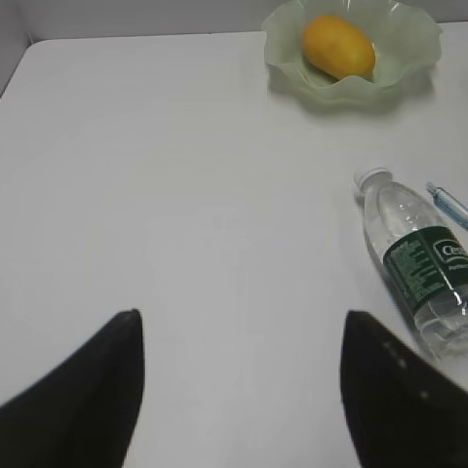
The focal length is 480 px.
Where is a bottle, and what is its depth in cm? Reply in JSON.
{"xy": [458, 314], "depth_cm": 33.4}
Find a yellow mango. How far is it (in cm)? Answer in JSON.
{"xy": [334, 46], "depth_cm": 56.5}
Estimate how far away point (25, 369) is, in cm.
37.0
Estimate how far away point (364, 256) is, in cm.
42.4
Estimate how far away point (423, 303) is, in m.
0.348
